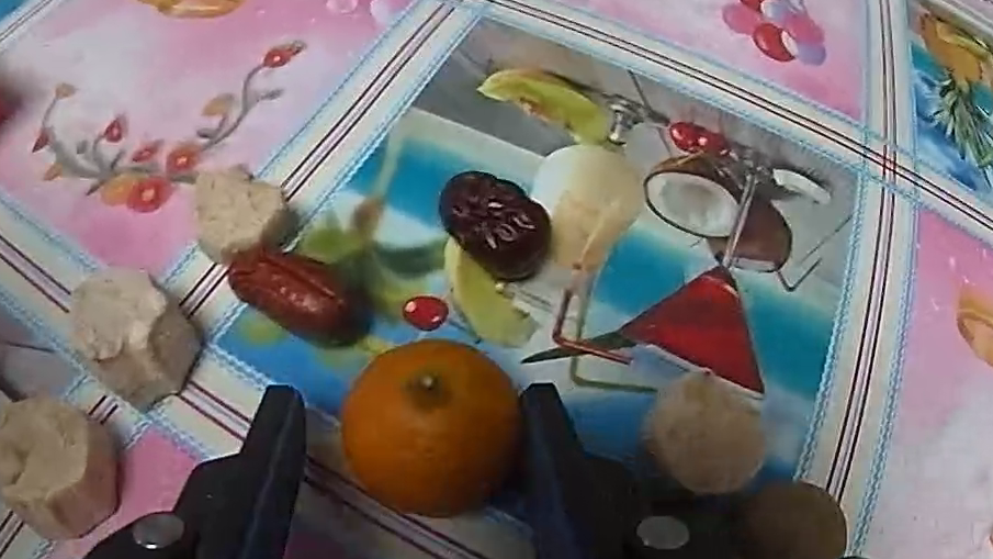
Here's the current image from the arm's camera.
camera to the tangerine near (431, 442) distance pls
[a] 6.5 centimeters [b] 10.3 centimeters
b

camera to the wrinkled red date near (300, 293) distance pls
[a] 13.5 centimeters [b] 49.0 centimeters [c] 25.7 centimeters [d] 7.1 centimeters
a

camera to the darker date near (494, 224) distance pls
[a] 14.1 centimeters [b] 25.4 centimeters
a

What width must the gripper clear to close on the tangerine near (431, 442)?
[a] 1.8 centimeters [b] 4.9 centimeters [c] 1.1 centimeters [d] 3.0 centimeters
d

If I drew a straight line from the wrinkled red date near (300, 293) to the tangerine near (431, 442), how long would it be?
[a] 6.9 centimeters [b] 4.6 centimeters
b

